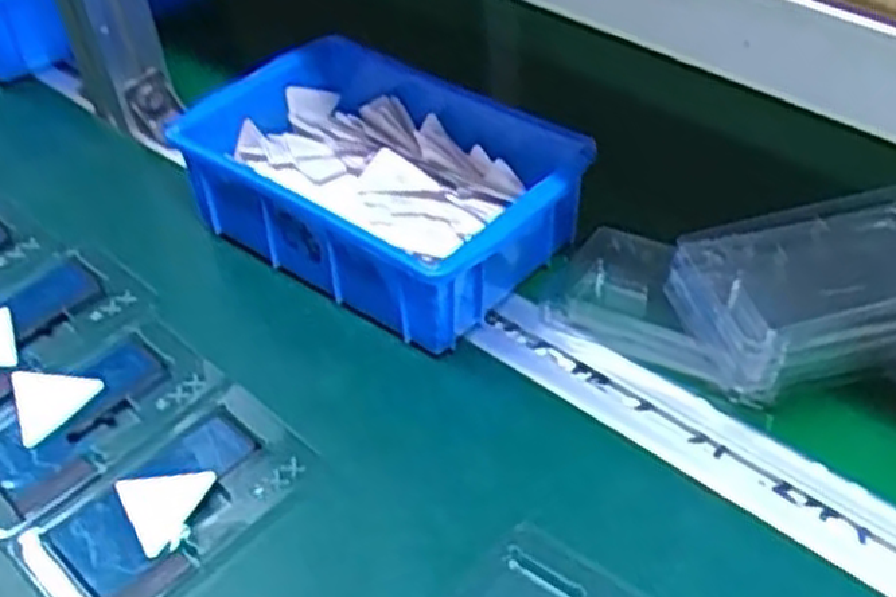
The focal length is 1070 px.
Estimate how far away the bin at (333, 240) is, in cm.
59.2
